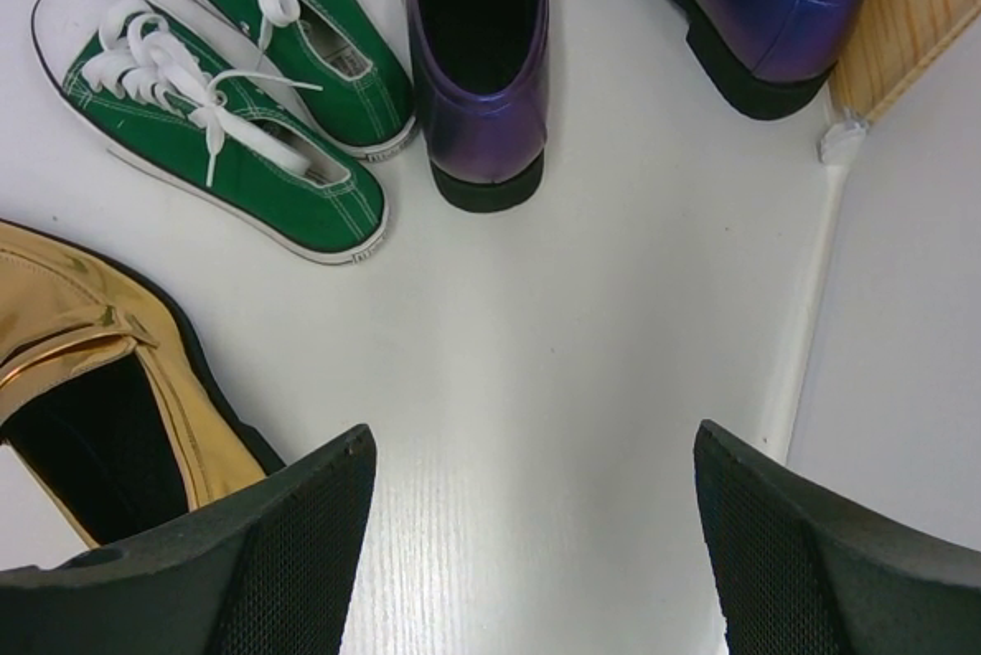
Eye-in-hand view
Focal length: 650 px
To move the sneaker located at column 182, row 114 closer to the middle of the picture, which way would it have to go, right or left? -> Right.
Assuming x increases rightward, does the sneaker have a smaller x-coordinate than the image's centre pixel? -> Yes.
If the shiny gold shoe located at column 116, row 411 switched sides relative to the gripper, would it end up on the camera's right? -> Yes.
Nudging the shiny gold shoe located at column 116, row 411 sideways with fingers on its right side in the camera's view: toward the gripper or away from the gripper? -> Away from the gripper.
